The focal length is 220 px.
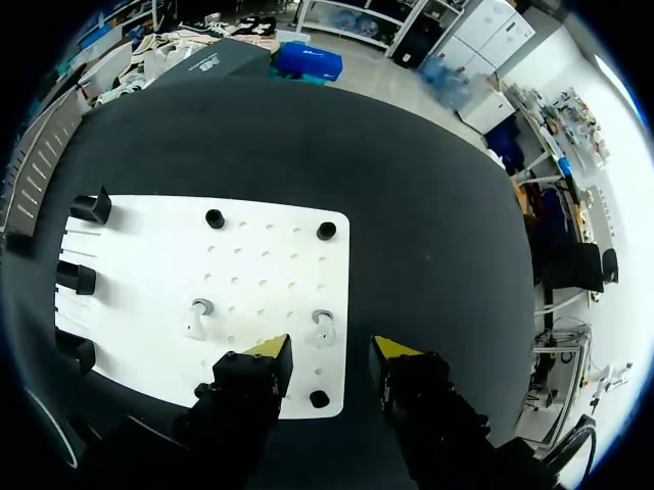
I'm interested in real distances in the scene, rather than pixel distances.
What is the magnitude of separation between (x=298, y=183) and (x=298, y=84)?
0.159m

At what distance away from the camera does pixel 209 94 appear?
0.169m

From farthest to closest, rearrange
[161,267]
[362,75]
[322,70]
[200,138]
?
[362,75], [322,70], [200,138], [161,267]

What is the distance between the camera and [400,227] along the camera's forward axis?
19.1 cm

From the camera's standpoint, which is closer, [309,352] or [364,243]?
[309,352]

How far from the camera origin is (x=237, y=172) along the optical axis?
159mm

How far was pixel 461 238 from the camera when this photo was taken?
0.214 meters

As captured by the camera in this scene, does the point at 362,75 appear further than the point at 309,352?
Yes

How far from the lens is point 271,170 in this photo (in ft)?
0.550

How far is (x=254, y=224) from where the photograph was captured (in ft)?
0.479

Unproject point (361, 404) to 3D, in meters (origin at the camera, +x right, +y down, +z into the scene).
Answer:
(0.024, 0.121, 0.144)

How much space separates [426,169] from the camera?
8.78 inches

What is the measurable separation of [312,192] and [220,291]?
0.348 feet

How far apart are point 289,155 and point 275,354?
16.1 cm

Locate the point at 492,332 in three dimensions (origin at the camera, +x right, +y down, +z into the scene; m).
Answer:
(0.200, 0.095, 0.203)

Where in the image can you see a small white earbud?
(322, 325)

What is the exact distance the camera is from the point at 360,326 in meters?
0.159

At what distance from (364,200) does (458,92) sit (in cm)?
247.9

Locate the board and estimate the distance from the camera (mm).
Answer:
(255, 255), 142 mm
